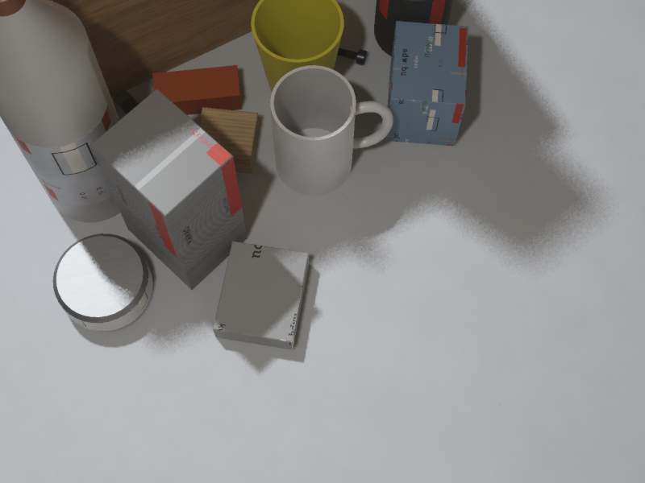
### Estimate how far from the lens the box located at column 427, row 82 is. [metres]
Its depth is about 0.914 metres.

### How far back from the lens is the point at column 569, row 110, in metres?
I'd say 0.997 metres.

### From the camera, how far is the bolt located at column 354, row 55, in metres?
I'd say 1.007 metres.

